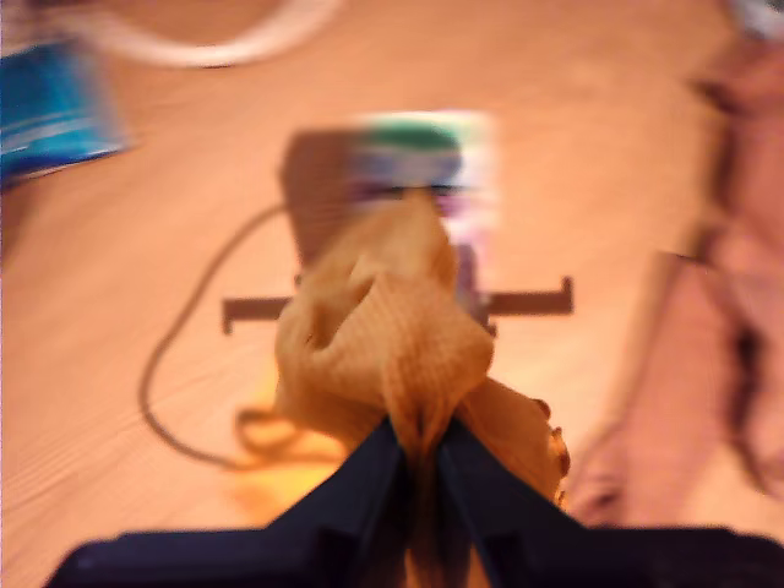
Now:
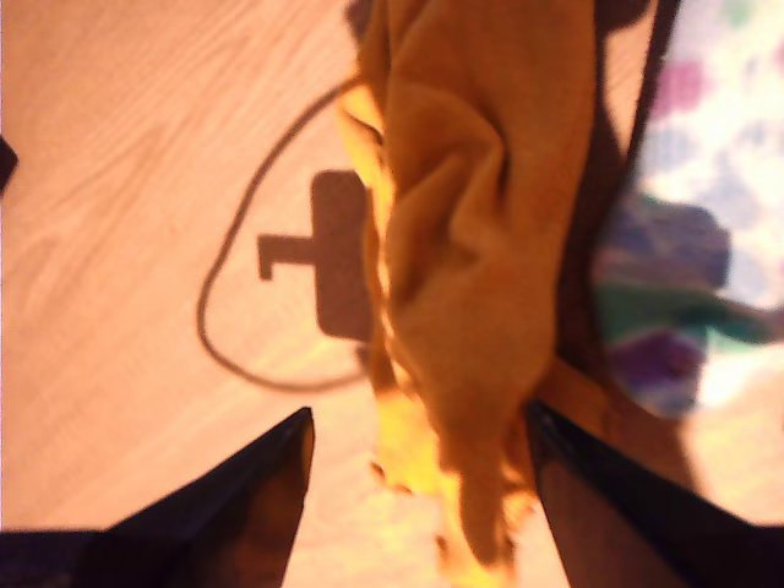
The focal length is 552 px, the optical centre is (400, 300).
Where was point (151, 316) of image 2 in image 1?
out of view
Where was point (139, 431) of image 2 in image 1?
out of view
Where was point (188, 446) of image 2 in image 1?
out of view
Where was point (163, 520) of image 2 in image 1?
on the gripper
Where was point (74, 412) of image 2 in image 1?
out of view
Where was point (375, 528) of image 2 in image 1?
out of view
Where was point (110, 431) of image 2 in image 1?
out of view
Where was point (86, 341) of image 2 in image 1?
out of view
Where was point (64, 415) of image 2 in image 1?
out of view
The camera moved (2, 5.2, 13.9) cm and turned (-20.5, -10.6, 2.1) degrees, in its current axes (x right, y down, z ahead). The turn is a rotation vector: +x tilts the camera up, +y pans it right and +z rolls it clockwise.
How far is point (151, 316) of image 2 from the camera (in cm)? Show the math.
Same point in image 1: out of view, so can't triangulate
Depth by eye ≈ 25.5 cm
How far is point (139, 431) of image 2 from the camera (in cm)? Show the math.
Same point in image 1: out of view, so can't triangulate
Depth by eye ≈ 27.3 cm
